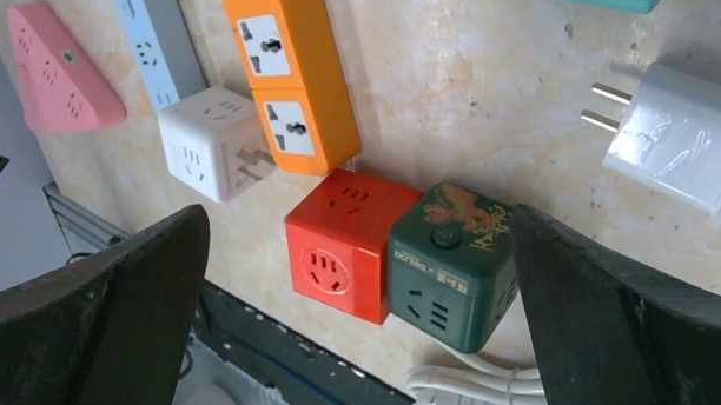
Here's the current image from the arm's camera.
Input: Do you know how far the fingertips are from the adapter at column 690, row 132?
(a) 6.6 cm (b) 11.8 cm
Output: b
Input: how far is the hand from the pink triangular socket block at the finger tips
(a) 11.4 cm (b) 44.4 cm (c) 87.6 cm (d) 22.5 cm
Output: b
